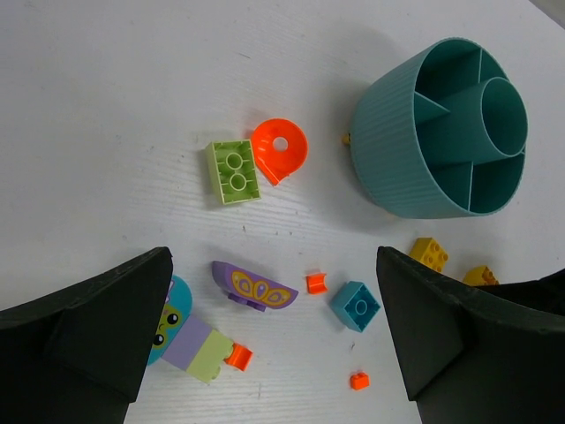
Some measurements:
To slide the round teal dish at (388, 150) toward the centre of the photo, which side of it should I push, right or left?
right
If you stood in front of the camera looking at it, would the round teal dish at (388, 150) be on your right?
no
